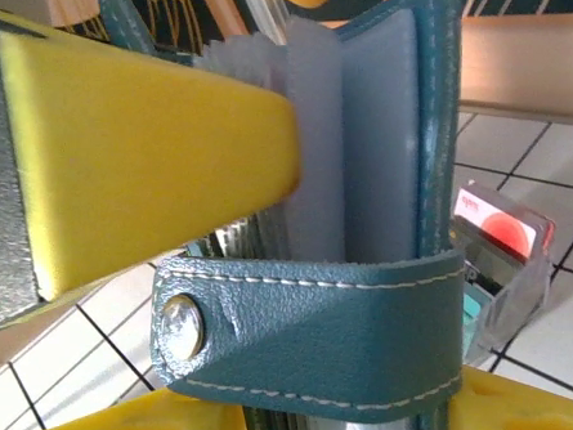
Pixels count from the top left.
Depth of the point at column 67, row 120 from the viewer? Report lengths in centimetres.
7.2 cm, roughly.
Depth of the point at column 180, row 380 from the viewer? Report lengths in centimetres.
7.6 cm, roughly.
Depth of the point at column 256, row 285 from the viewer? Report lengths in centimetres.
7.1 cm, roughly.
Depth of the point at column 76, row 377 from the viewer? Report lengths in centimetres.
58.6 cm, roughly.
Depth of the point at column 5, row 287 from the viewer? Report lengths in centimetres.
7.9 cm, roughly.
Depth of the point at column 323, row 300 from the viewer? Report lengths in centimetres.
6.8 cm, roughly.
